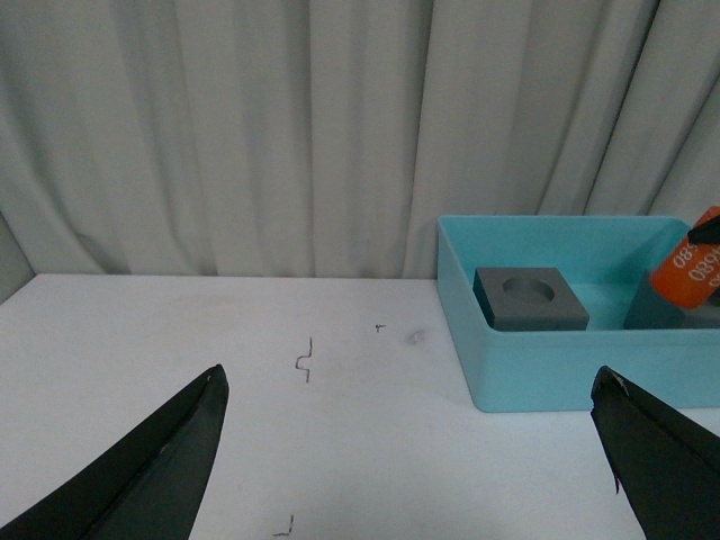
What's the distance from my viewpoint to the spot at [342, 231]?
577 millimetres.
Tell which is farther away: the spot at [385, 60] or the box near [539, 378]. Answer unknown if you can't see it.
The spot at [385, 60].
